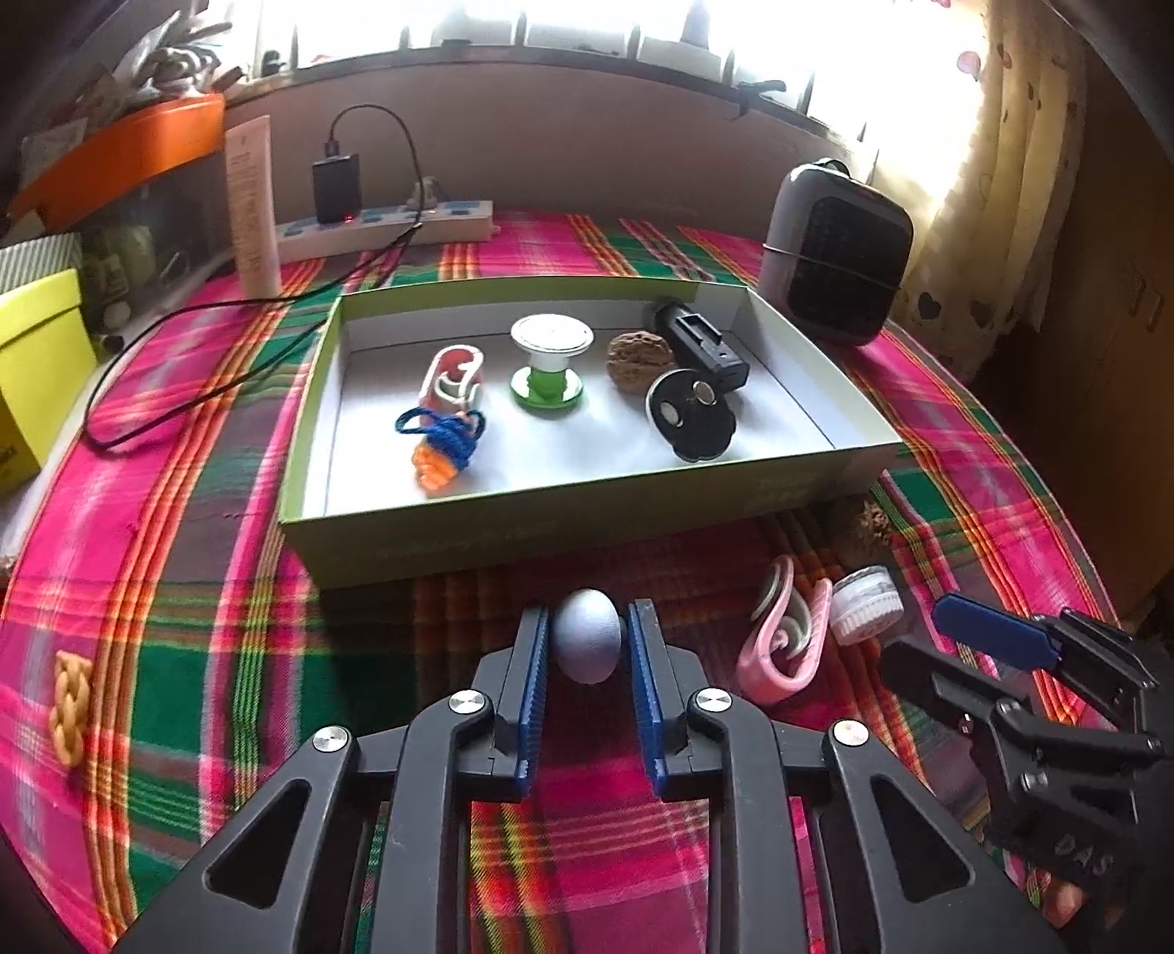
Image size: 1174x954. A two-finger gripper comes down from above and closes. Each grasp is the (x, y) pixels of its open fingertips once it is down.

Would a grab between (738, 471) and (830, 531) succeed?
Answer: Yes

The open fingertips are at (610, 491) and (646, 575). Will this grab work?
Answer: Yes

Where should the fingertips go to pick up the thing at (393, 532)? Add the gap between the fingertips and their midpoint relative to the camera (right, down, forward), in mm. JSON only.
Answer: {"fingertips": [[271, 505], [373, 447]], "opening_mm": 46, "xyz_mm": [-98, -9, 147]}

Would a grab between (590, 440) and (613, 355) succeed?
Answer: No

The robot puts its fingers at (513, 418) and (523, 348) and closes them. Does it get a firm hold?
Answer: Yes

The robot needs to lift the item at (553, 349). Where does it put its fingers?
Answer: [[486, 376], [607, 387]]

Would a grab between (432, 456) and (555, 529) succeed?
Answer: No

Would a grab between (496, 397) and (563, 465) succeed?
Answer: No

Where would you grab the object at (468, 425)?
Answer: [[357, 470], [532, 442]]

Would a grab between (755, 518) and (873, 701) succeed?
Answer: No

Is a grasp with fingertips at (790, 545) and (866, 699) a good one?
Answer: Yes

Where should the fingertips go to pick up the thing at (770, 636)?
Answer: [[752, 546], [839, 685]]

